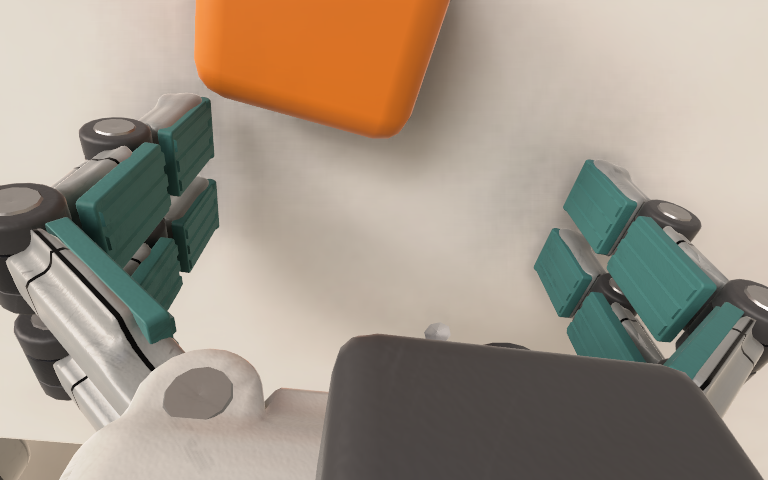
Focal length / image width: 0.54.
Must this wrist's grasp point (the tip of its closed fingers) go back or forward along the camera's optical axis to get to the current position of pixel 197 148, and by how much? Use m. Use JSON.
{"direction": "back", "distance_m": 0.026}

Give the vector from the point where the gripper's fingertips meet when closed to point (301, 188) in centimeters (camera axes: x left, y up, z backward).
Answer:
(3.5, 0.4, -1.7)

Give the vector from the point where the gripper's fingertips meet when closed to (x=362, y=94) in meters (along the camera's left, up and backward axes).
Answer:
(0.009, 0.020, 0.042)

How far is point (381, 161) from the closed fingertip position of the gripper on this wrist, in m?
0.017

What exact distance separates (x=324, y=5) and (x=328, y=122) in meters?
0.028

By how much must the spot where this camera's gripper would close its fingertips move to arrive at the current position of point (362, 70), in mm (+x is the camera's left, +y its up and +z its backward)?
(9, 25, 46)

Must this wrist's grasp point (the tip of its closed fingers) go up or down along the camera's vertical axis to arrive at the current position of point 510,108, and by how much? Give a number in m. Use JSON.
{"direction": "up", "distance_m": 0.029}

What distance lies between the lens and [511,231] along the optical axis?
0.585ft

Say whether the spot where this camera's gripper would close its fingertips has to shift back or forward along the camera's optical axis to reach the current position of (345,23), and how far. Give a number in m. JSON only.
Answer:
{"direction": "back", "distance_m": 0.052}

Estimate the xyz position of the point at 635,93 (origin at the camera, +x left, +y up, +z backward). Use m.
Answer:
(-0.085, 0.050, -0.144)

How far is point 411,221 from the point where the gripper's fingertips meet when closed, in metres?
0.029

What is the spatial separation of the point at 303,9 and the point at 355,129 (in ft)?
0.101

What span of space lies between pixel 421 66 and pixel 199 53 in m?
0.054

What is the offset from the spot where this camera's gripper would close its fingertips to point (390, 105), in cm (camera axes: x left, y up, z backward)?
(0.2, 1.8, 4.0)

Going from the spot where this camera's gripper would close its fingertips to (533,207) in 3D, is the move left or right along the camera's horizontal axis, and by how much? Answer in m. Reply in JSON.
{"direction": "right", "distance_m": 0.057}

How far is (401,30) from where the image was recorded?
0.321 ft

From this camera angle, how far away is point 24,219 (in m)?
0.071

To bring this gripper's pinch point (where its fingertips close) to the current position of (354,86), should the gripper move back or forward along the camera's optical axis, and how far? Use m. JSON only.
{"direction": "back", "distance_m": 0.044}

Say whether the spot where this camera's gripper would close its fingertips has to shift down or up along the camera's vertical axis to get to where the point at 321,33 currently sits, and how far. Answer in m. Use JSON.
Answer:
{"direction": "up", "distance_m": 0.031}

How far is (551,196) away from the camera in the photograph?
0.168 m
